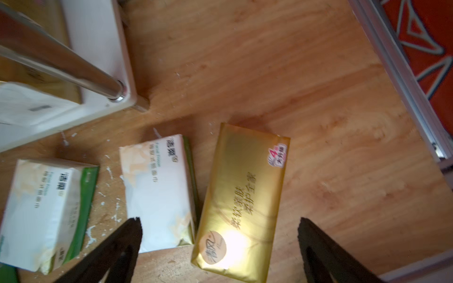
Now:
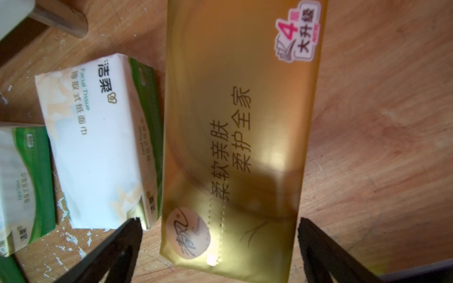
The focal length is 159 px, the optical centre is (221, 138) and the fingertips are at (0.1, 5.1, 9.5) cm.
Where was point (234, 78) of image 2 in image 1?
[249, 168]
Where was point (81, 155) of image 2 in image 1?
[149, 195]
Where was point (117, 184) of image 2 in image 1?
[175, 213]
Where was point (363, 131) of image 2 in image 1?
[313, 193]
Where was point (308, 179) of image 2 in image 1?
[283, 221]
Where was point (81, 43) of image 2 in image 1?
[141, 115]
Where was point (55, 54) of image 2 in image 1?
[120, 119]
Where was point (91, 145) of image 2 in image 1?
[159, 188]
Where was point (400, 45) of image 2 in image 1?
[328, 149]
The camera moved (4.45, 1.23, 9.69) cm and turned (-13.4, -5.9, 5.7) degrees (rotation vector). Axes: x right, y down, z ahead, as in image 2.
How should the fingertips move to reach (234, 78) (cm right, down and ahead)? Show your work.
Same point in image 1: (249, 168)
Lens distortion: small, but non-square pixels can throw off triangulation
Estimated depth ≈ 8.2 cm
Right of the camera ≈ 0.7 cm
Down from the camera ≈ -2.9 cm
From the fingertips = (right, down, depth) - fingertips = (0.7, -2.9, 8.2) - (0.1, 5.1, 9.5) = (0.6, -8.0, -1.3) cm
Between the fingers? no
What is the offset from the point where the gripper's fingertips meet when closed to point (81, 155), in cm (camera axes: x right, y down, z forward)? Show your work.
Same point in image 1: (149, 195)
Lens distortion: small
Without the rotation = (149, 195) rotated by (13.4, 5.9, -5.7) degrees = (175, 160)
Parallax in x = 175 - 81 = 94 px
Pixels from centre = 175 - 221 = -46 px
Depth = (focal length * move right - pixels from centre * move ahead) / parallax = (159 * 4.45 - (-46) * 9.69) / 94 = (707.55 - (-445.74)) / 94 = 1153.29 / 94 = 12.3 cm
Right of the camera = (x - centre x) * depth / focal length = (81 - 221) * 12.3 / 159 = -10.8 cm
Down from the camera = (y - centre y) * depth / focal length = (155 - 138) * 12.3 / 159 = 1.3 cm
From the fingertips = (right, down, depth) - fingertips = (-10.8, 1.3, 12.3) - (0.1, 5.1, 9.5) = (-10.9, -3.8, 2.8) cm
Between the fingers? no
